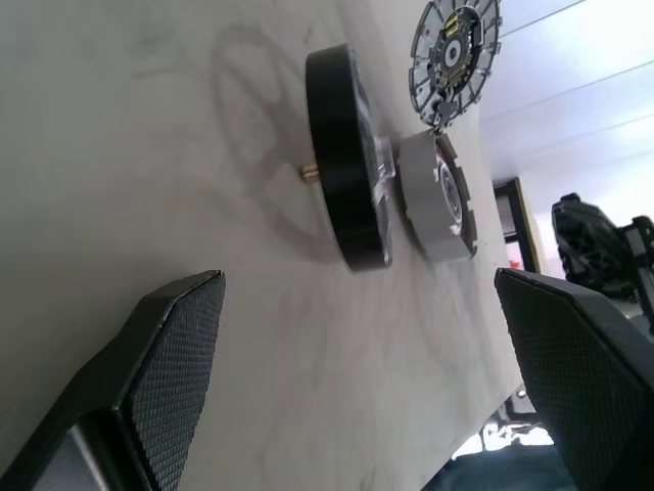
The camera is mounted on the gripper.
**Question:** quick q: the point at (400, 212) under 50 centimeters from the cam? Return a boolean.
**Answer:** true

